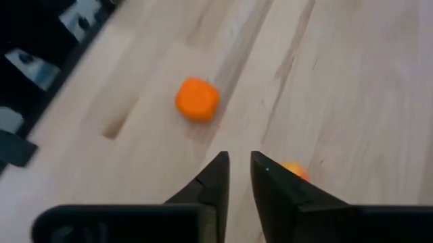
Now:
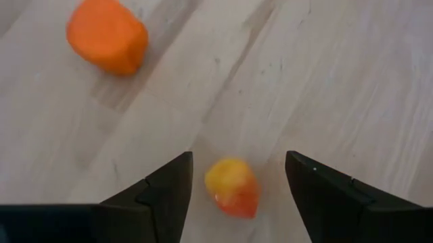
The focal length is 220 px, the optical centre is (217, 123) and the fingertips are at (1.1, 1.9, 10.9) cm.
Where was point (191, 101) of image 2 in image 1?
[251, 131]
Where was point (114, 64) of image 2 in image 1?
[205, 116]
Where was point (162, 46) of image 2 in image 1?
[225, 99]
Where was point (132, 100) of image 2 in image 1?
[213, 136]
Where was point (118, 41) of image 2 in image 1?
[206, 103]
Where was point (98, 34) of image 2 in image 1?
[194, 101]
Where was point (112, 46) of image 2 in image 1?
[203, 106]
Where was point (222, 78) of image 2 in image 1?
[268, 112]
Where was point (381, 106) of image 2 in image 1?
[385, 113]
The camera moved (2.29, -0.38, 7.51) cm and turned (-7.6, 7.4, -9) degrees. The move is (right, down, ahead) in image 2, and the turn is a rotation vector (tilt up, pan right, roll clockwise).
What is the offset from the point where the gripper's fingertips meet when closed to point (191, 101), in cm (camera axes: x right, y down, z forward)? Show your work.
In image 1: (251, 131)
Lens distortion: small
Without the rotation = (251, 131) rotated by (7.6, -7.4, 9) degrees = (223, 105)
Disparity in x = 223 - 191 = 32 px
Pixels from centre = 223 - 217 = 6 px
Depth = (focal length * move right - pixels from centre * move ahead) / disparity = (220 * 2.29 - 6 * 7.51) / 32 = (503.8 - 45.06) / 32 = 458.74 / 32 = 14.3 cm
Right of the camera = (x - centre x) * depth / focal length = (191 - 217) * 14.3 / 220 = -1.7 cm
Down from the camera = (y - centre y) * depth / focal length = (101 - 123) * 14.3 / 220 = -1.4 cm
From the fingertips = (right, down, depth) - fingertips = (-1.7, -1.4, 14.3) - (1.1, 1.9, 10.9) = (-2.8, -3.3, 3.4) cm
Between the fingers? no
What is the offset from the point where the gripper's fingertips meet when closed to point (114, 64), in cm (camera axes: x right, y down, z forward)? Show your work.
In image 1: (205, 116)
Lens distortion: small
Without the rotation = (205, 116) rotated by (7.6, -7.4, 9) degrees = (179, 82)
Disparity in x = 179 - 114 = 65 px
Pixels from centre = 179 - 217 = -38 px
Depth = (focal length * move right - pixels from centre * move ahead) / disparity = (220 * 2.29 - (-38) * 7.51) / 65 = (503.8 - (-285.38)) / 65 = 789.18 / 65 = 12.1 cm
Right of the camera = (x - centre x) * depth / focal length = (114 - 217) * 12.1 / 220 = -5.7 cm
Down from the camera = (y - centre y) * depth / focal length = (64 - 123) * 12.1 / 220 = -3.2 cm
From the fingertips = (right, down, depth) - fingertips = (-5.7, -3.2, 12.1) - (1.1, 1.9, 10.9) = (-6.8, -5.1, 1.2) cm
Between the fingers? no
